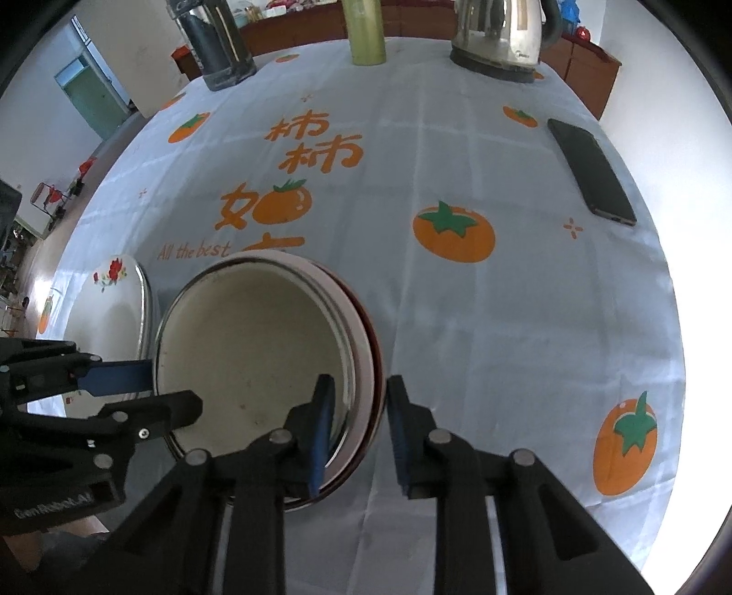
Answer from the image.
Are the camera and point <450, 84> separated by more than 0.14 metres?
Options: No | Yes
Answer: Yes
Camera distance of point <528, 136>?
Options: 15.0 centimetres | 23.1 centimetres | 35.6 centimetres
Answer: 23.1 centimetres
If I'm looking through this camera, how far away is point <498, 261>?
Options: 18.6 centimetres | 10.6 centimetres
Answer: 18.6 centimetres
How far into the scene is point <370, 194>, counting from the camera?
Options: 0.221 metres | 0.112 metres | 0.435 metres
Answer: 0.221 metres
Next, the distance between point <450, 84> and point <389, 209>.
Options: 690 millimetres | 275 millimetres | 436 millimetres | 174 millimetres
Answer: 275 millimetres
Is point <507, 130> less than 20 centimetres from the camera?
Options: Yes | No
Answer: No
